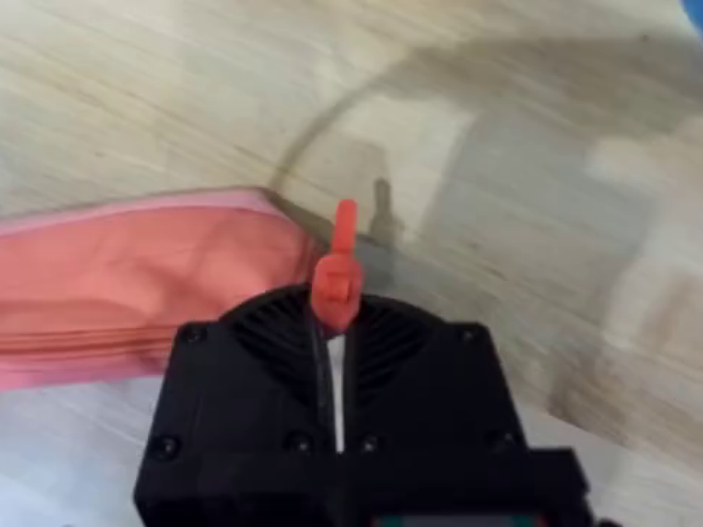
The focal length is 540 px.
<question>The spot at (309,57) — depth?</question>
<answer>Its depth is about 9.9 inches.</answer>
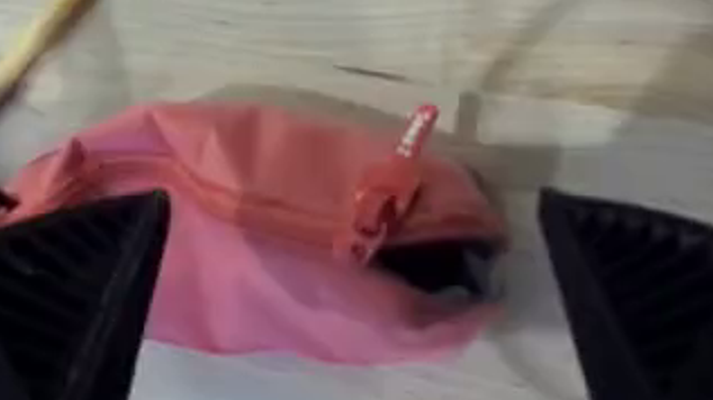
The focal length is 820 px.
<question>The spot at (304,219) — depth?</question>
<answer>Its depth is about 10.5 inches.</answer>
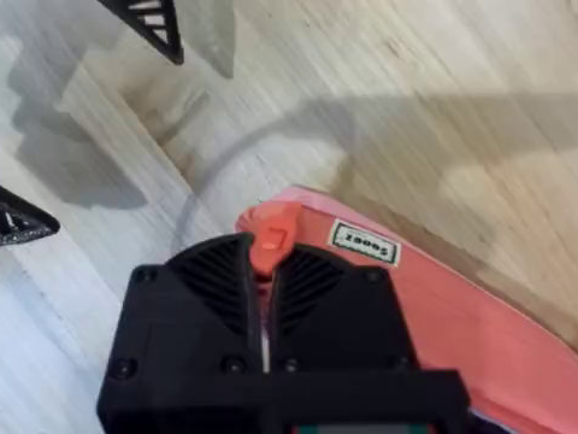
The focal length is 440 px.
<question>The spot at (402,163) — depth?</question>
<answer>Its depth is about 10.4 inches.</answer>
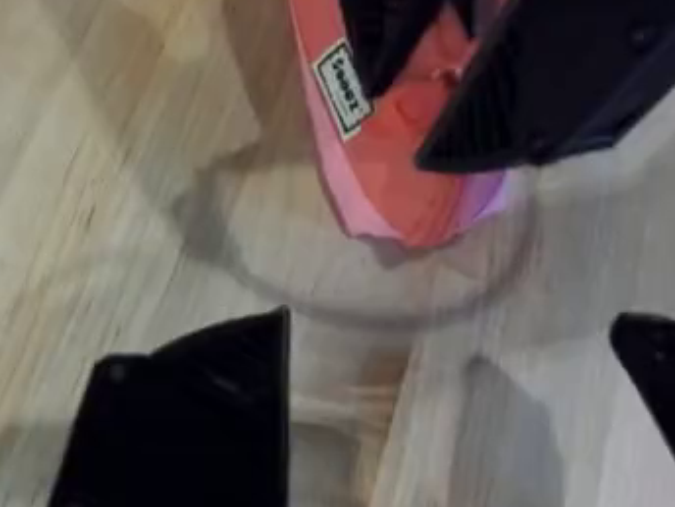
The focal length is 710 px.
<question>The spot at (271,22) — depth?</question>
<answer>Its depth is about 13.4 inches.</answer>
